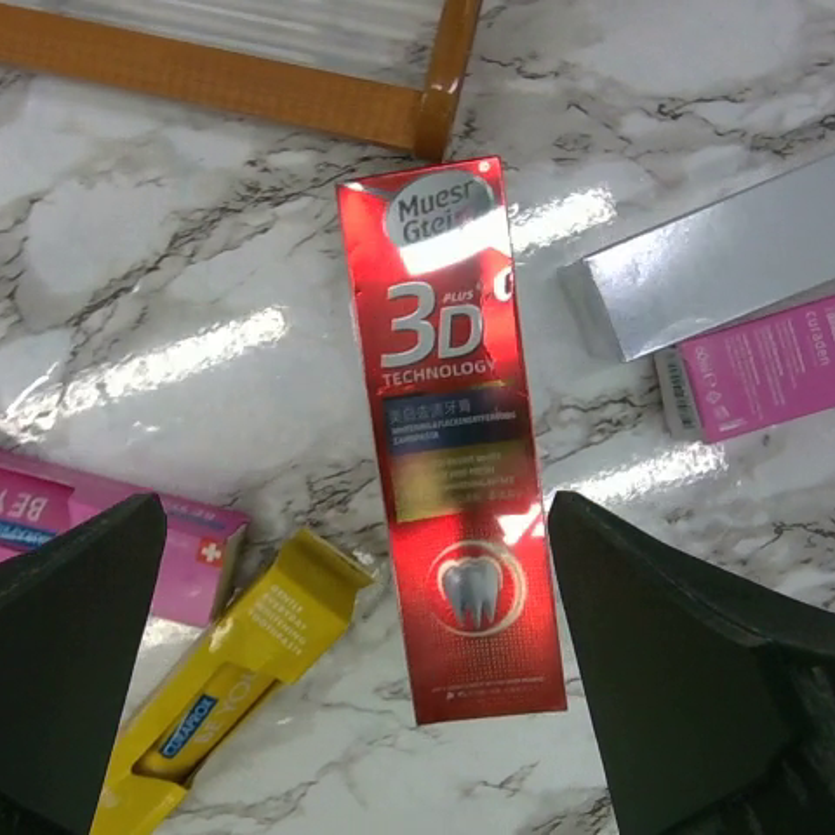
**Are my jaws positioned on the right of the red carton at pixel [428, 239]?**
No

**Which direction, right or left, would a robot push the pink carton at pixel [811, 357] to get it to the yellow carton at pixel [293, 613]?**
left

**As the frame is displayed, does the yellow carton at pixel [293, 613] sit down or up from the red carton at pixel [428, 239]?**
down

